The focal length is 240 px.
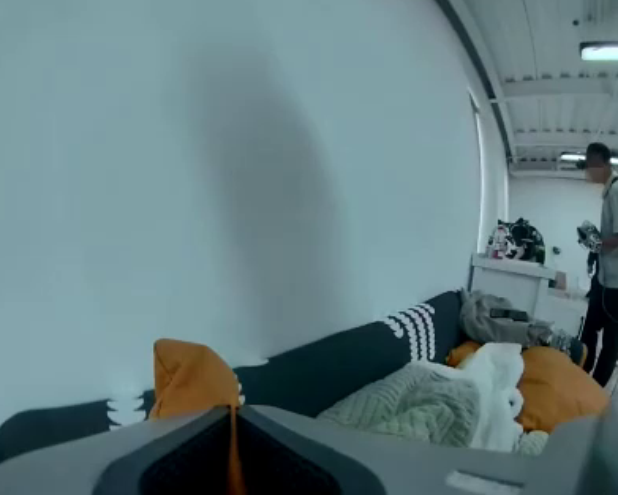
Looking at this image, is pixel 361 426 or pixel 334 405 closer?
pixel 361 426

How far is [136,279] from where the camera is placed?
0.225m

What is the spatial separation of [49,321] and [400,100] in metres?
0.953

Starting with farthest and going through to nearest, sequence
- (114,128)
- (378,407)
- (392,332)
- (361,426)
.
(392,332) → (378,407) → (361,426) → (114,128)

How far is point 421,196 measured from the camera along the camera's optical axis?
0.798m

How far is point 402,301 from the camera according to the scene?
0.713 metres

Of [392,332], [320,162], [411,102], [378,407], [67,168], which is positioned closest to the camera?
[67,168]

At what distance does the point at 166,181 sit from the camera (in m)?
0.253

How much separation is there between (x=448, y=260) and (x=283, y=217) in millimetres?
927

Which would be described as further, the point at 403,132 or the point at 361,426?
the point at 403,132

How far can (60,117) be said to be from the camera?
160 mm

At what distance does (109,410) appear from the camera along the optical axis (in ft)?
0.533

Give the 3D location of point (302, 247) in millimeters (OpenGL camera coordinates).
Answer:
(-10, 0, -417)

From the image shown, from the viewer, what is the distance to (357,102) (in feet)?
1.792

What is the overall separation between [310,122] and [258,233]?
0.236 m

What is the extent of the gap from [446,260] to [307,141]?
0.870 metres

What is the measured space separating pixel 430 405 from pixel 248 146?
1.702ft

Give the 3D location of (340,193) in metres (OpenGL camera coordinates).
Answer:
(0.064, 0.106, -0.491)

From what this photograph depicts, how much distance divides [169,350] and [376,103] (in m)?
0.705

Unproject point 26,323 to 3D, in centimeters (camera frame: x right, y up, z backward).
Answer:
(-28.9, -6.8, -12.7)

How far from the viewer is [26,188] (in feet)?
0.446

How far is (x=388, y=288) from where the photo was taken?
0.647 metres
